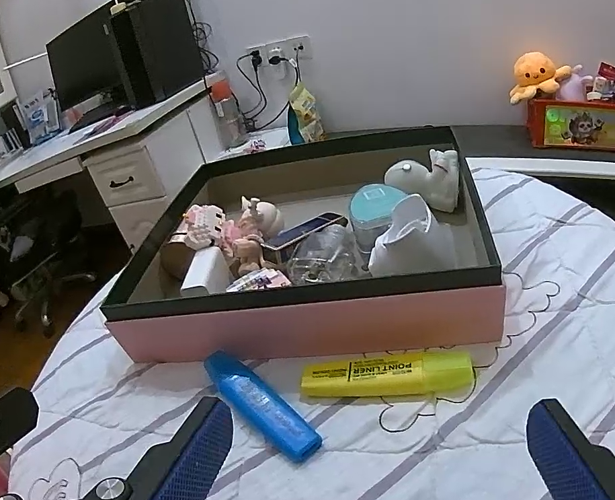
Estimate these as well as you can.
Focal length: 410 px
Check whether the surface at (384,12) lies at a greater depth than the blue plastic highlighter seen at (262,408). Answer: yes
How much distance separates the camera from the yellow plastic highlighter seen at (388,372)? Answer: 8.9 in
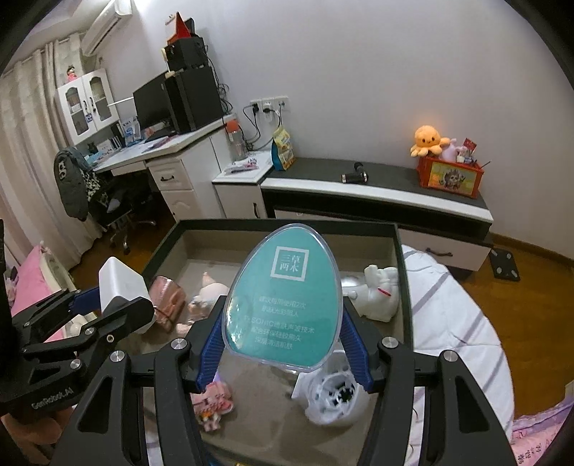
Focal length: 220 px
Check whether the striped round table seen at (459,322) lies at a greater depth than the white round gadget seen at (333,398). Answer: yes
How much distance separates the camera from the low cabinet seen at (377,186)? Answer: 35.9 in
